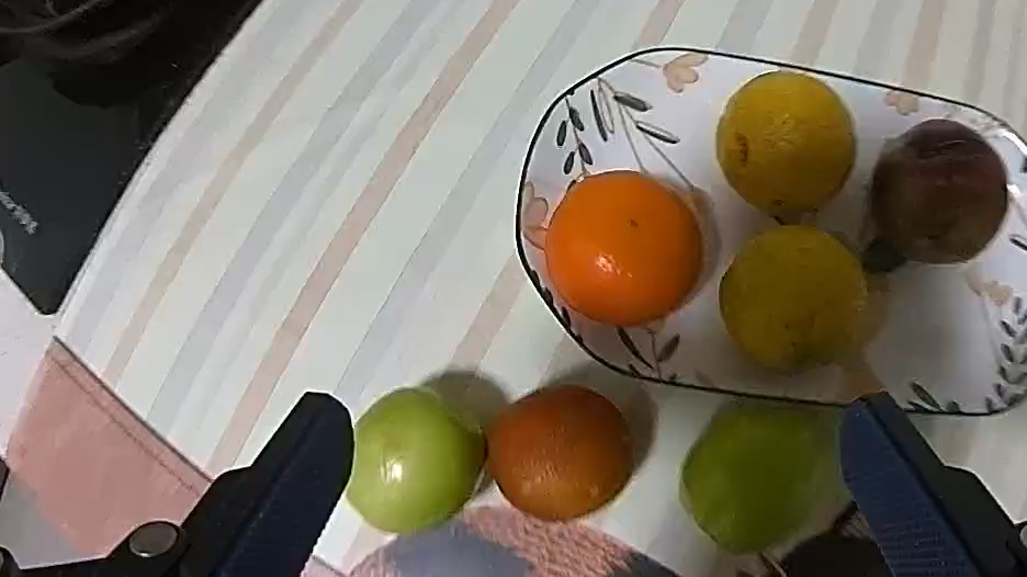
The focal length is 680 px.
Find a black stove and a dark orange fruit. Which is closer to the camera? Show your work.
Black stove: at (42, 17), depth ≈ 33.5 cm
Dark orange fruit: at (561, 448), depth ≈ 23.2 cm
Depths: 23.2 < 33.5
Closer: dark orange fruit
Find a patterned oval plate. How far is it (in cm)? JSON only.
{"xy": [969, 338], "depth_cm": 28.6}
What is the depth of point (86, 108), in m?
0.341
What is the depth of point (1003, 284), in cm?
29.5
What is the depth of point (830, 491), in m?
0.270
